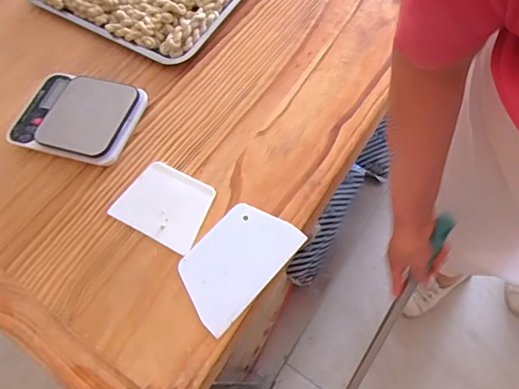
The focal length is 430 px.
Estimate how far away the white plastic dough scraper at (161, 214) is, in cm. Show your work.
Endpoints: (112, 203), (192, 247)
Physical size ~ 12.4 cm
Size in the image = sqrt((192 - 112)**2 + (247 - 203)**2) = 91 px
Distance from the camera = focal length * physical size / size in the image = 430 * 12.4 / 91 = 58.6 cm
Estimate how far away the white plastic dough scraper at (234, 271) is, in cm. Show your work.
Endpoints: (291, 224), (202, 323)
Physical size ~ 17.1 cm
Size in the image = sqrt((291 - 202)**2 + (323 - 224)**2) = 133 px
Distance from the camera = focal length * physical size / size in the image = 430 * 17.1 / 133 = 55.3 cm
